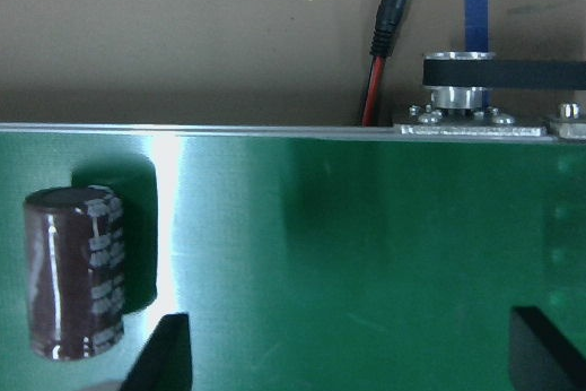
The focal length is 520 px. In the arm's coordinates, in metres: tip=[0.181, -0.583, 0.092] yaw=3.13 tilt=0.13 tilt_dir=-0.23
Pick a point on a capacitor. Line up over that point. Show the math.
Capacitor: at (75, 235)
Going straight down, the gripper lands at: (351, 287)
Gap right in the image ≈ -0.091 m
Gap up in the image ≈ 0.024 m
Image right, in the arm's axes = (cos(yaw), sin(yaw)) = (cos(3.13), sin(3.13)) = (-1.000, 0.012)
Image up, in the arm's axes = (-sin(yaw), cos(yaw)) = (-0.012, -1.000)
Move = gap right × image right + gap up × image up = -0.091 × (-1.000, 0.012) + 0.024 × (-0.012, -1.000) = (0.091, -0.025) m
New position = tip + move = (0.181, -0.583) + (0.091, -0.025) = (0.272, -0.608) m
Length of the move = √(0.091² + (-0.025)²) = 0.094 m
Already lined up (within 0.02 m)? 0.094 ≥ 0.02, so no
